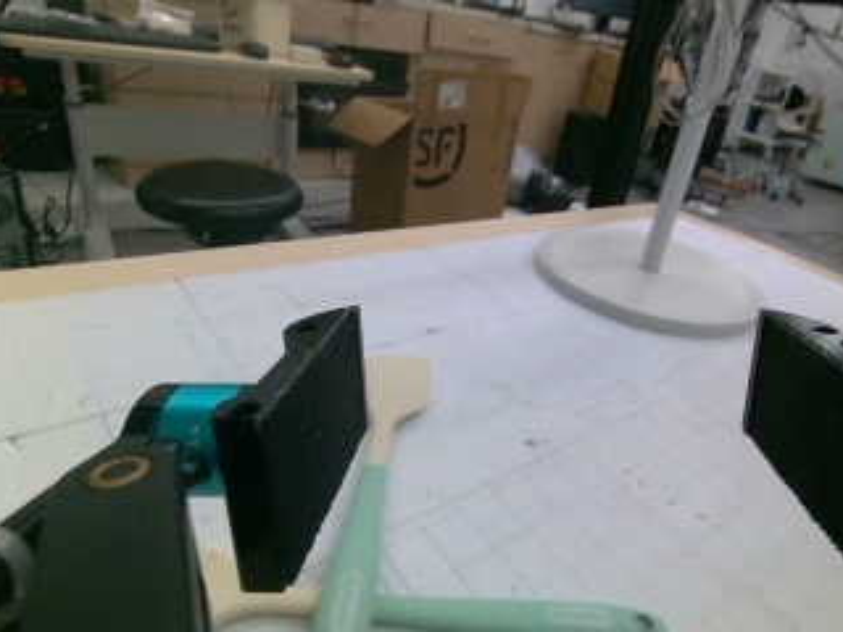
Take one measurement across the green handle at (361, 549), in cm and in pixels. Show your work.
Real span: about 1.5 cm
Edges: (338, 545), (379, 552)
Apparent span = sqrt((379 - 338)^2 + (552 - 545)^2) = 42 px
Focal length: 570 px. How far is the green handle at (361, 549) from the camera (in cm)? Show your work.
Depth = focal length * real span / apparent span = 570 * 1.5 / 42 = 20.4 cm
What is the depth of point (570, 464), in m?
0.288
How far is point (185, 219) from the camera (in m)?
1.085
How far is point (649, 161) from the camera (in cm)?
348.1
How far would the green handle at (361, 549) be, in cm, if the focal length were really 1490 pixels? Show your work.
Depth = focal length * real span / apparent span = 1490 * 1.5 / 42 = 53.2 cm
